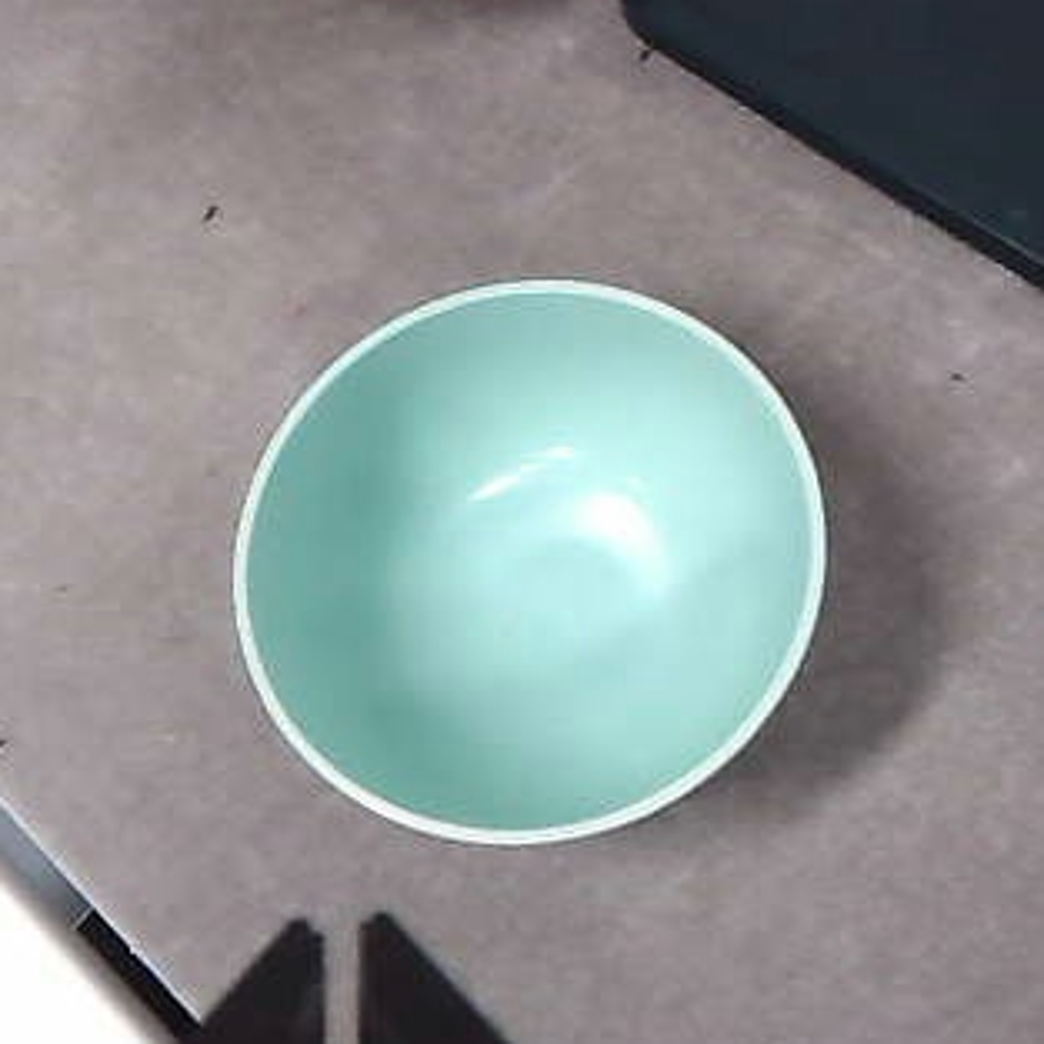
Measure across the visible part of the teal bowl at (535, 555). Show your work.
Physical size ≈ 11.8 cm
Opposite edges: (235, 563), (825, 563)
Size in pixels = 825 − 235 = 590 px
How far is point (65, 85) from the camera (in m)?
0.443
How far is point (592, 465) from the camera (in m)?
0.347
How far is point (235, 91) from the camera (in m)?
0.425
